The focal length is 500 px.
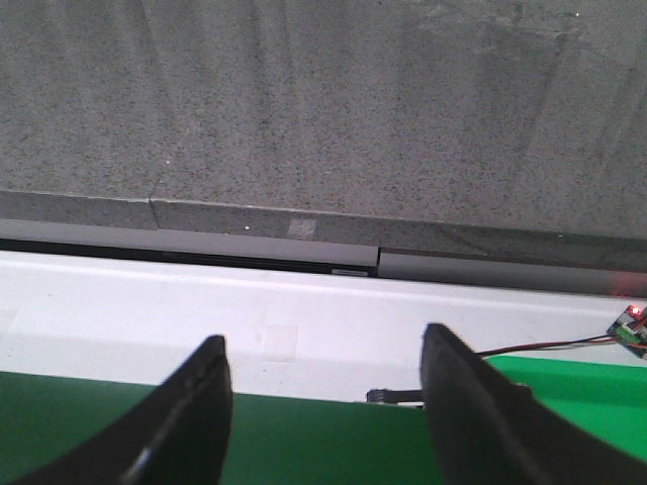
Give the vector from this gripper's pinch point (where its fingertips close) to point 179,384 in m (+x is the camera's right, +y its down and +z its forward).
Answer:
(-0.028, -0.005, -0.029)

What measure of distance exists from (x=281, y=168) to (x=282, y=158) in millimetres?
17

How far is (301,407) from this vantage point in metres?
0.355

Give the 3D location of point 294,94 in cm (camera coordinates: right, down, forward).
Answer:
(-3.2, -17.1, 62.5)

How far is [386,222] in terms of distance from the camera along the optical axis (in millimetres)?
466

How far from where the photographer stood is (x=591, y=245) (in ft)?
1.494

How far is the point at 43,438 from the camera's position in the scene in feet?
1.112

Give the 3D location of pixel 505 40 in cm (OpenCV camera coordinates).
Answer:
(27.6, -28.3, 74.7)

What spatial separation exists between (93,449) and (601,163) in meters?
0.571

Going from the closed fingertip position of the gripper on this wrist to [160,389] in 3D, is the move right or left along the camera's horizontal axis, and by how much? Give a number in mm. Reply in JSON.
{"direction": "left", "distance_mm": 31}

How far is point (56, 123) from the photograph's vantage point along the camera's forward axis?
0.571 meters

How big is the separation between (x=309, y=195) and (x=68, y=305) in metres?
0.269

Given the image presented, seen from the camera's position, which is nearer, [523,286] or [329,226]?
[329,226]

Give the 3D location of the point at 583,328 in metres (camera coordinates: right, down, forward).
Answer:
(0.254, 0.095, 0.485)

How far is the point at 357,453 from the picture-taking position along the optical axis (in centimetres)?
33.4

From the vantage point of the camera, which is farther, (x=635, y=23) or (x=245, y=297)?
(x=635, y=23)

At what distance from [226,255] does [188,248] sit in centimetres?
4.1

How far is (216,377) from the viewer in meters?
0.098

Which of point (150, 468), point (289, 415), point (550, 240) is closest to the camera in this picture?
point (150, 468)

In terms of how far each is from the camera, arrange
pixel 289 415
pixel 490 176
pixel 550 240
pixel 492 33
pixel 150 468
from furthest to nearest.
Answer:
pixel 492 33 > pixel 490 176 > pixel 550 240 > pixel 289 415 > pixel 150 468

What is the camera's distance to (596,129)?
0.573 meters

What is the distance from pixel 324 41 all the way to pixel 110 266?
0.437 m

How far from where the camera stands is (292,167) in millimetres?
519

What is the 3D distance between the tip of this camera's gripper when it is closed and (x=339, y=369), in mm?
352

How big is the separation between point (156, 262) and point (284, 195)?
17.7 centimetres

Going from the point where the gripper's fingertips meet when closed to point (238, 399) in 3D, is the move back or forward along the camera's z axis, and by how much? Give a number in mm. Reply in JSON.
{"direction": "forward", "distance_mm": 242}

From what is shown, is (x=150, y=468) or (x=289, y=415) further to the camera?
(x=289, y=415)
